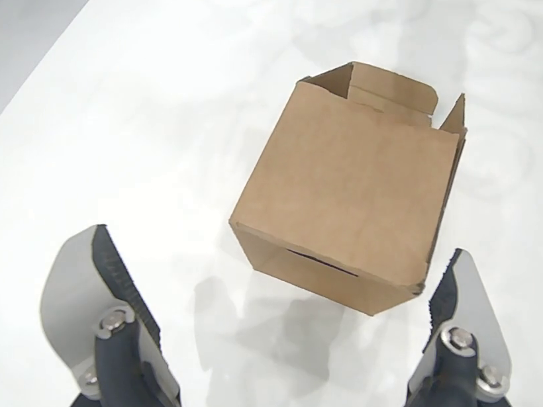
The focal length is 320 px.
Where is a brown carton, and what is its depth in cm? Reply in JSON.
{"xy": [349, 192], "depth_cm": 13.2}
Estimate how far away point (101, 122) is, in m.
0.241
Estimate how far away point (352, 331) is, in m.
0.190
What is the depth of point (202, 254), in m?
0.206
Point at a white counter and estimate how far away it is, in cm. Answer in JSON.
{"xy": [84, 112], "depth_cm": 24.4}
